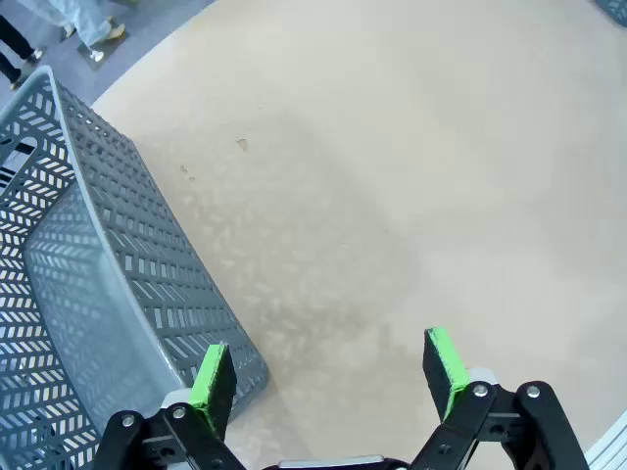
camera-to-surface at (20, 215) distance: 29.4 centimetres.
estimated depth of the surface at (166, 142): 31.2 centimetres.
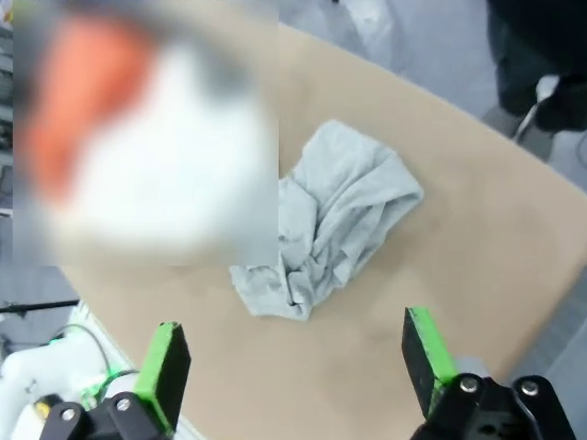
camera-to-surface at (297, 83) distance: 50.7 centimetres.
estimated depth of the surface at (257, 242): 47.2 centimetres.
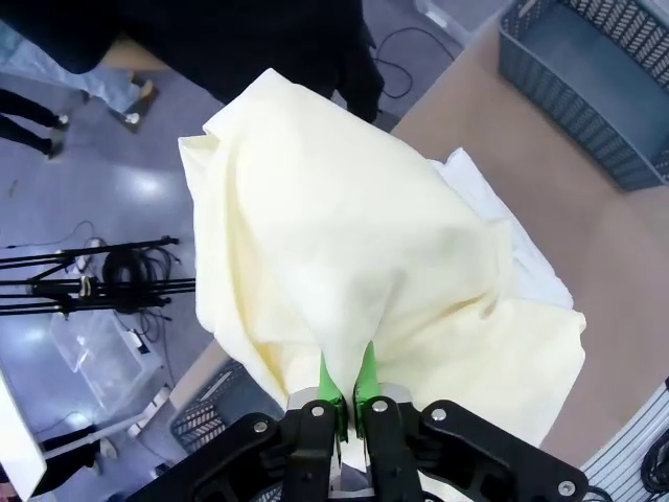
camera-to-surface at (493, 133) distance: 49.4 centimetres.
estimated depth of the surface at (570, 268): 46.2 centimetres.
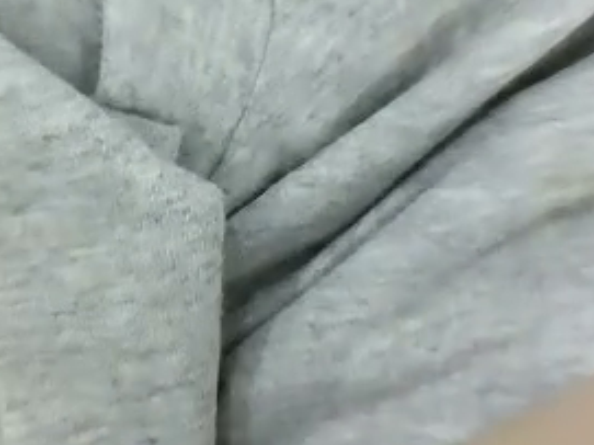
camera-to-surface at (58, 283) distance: 8.9 centimetres.
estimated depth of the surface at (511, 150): 9.3 centimetres.
